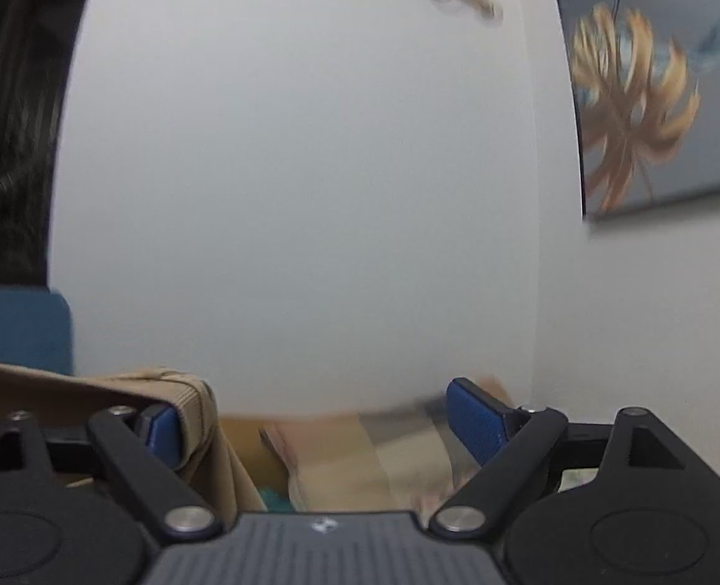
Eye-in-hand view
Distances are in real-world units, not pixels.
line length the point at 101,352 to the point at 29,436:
1.41 m
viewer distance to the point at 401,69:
1.31 m
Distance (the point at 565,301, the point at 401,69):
0.84 m
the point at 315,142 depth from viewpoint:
1.30 m
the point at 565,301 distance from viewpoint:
1.18 m
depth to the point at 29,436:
0.07 m
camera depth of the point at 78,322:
1.26 m
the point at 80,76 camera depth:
1.23 m
